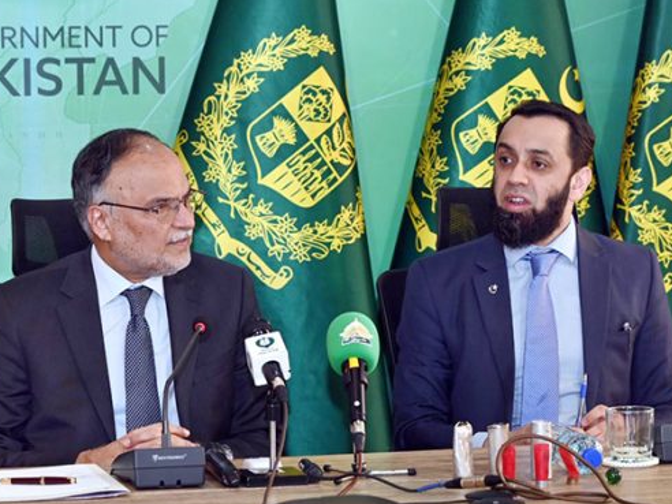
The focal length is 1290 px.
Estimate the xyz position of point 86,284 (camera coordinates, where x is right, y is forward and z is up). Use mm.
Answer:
(-692, 3612, -91)

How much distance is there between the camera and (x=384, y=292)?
3.94m

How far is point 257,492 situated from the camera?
2.76 meters

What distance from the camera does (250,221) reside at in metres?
4.82

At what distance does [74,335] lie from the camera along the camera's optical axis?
3540mm

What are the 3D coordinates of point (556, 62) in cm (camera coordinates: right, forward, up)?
(86, 502, 74)

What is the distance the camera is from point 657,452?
122 inches

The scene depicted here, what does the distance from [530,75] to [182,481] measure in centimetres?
269

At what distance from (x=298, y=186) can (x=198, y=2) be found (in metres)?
0.90

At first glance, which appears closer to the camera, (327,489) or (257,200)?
(327,489)

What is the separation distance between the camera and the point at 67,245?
3.77 m

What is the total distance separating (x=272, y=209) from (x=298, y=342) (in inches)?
19.7

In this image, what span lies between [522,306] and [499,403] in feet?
0.97

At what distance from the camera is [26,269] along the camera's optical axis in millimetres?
3737

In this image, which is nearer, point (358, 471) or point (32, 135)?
point (358, 471)

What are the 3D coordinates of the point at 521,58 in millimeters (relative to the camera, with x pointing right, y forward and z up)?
(714, 4976, 748)

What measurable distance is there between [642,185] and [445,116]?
2.66ft

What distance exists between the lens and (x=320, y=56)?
15.9ft

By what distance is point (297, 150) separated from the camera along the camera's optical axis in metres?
4.82

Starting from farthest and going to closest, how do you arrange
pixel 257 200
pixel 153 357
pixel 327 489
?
pixel 257 200 > pixel 153 357 > pixel 327 489

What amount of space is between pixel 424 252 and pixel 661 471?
2149 millimetres

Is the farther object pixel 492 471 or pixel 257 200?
pixel 257 200

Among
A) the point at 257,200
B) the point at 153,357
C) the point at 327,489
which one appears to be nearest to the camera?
the point at 327,489
